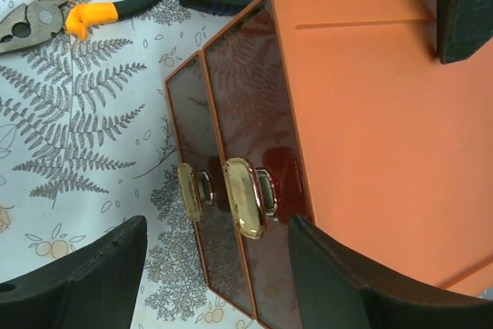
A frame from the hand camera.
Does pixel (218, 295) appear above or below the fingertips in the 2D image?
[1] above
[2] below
[2] below
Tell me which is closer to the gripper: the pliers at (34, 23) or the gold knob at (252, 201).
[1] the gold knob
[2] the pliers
[1] the gold knob
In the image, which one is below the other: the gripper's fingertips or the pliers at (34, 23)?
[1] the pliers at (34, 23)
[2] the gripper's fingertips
[2] the gripper's fingertips
